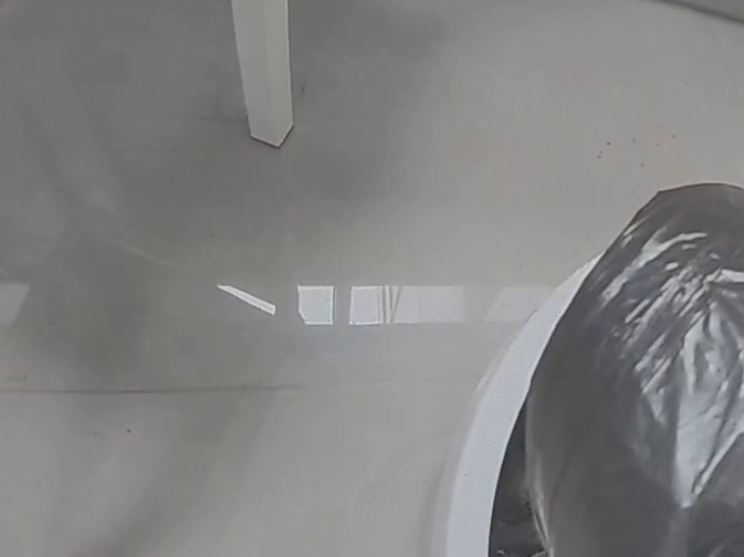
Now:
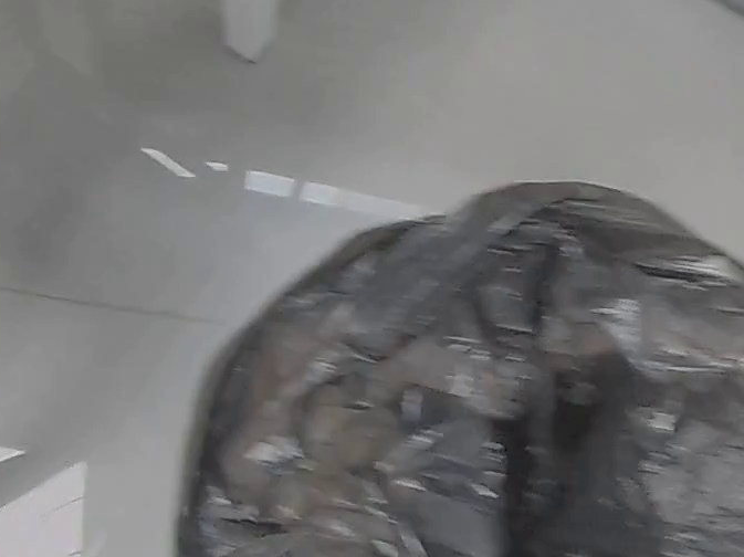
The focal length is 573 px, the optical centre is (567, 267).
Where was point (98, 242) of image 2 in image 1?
[167, 334]
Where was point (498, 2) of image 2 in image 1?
[490, 53]
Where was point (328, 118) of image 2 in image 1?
[361, 184]
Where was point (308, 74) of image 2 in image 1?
[334, 149]
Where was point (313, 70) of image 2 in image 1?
[337, 144]
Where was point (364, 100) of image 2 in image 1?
[389, 161]
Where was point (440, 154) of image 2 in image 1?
[471, 195]
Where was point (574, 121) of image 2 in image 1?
[587, 141]
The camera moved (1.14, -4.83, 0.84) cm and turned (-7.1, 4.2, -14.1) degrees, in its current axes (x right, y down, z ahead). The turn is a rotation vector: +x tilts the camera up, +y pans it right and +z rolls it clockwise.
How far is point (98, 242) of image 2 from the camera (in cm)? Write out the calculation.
Match in image 1: (167, 334)
Lens distortion: too large to triangulate
Depth ≈ 30.5 cm
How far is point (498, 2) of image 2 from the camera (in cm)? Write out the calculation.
Match in image 1: (490, 53)
Lens distortion: too large to triangulate
Depth ≈ 49.7 cm
